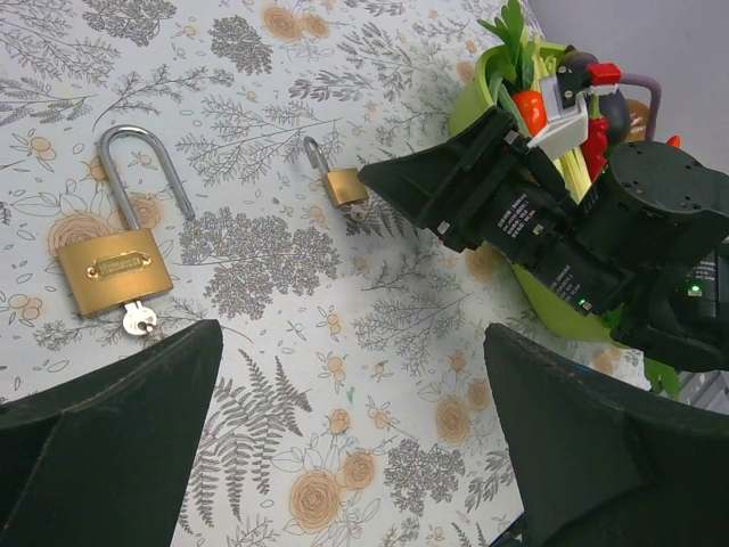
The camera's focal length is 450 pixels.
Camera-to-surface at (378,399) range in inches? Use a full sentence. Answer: The surface at (378,399) has a depth from the camera of 14.5 inches.
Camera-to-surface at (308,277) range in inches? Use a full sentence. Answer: The surface at (308,277) has a depth from the camera of 14.5 inches.
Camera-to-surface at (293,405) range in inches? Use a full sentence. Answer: The surface at (293,405) has a depth from the camera of 13.0 inches.
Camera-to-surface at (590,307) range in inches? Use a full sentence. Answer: The surface at (590,307) has a depth from the camera of 11.9 inches.
